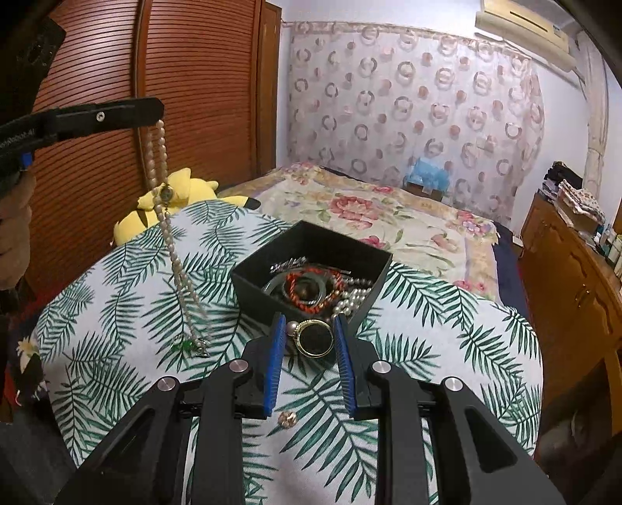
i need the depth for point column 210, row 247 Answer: 0.356 m
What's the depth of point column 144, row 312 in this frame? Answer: 0.247 m
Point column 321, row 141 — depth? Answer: 2.048 m
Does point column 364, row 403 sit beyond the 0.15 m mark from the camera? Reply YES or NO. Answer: NO
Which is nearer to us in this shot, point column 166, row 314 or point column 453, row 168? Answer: point column 166, row 314
